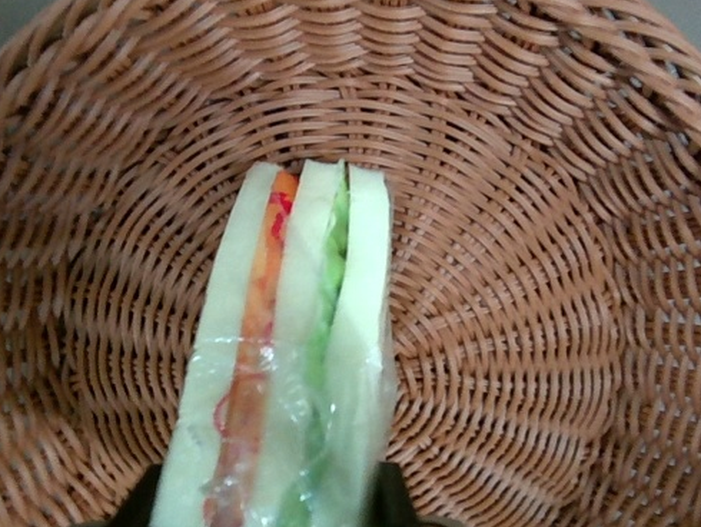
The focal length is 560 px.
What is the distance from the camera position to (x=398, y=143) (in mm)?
199

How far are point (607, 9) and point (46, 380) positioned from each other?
0.752 ft

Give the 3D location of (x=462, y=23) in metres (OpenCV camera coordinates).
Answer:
(0.034, -0.072, 0.167)

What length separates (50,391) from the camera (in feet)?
0.701

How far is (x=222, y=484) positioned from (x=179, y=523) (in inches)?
0.49

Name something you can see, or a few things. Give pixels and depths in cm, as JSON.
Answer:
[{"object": "sandwich", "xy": [295, 390], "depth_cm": 14.6}]

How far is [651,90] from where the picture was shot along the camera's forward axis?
0.524ft

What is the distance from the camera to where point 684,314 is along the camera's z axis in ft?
0.640

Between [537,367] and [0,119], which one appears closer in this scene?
[0,119]

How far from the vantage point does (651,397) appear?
211mm

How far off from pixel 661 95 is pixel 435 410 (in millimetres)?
135

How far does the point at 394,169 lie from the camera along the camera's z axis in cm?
20.0

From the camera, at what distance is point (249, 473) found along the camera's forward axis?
0.136 metres

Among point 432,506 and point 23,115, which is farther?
point 432,506

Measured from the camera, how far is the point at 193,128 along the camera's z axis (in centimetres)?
19.8

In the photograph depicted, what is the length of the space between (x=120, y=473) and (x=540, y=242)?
189mm

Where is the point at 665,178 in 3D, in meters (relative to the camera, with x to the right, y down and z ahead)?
(0.100, -0.027, 0.175)

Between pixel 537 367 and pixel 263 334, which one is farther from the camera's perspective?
pixel 537 367
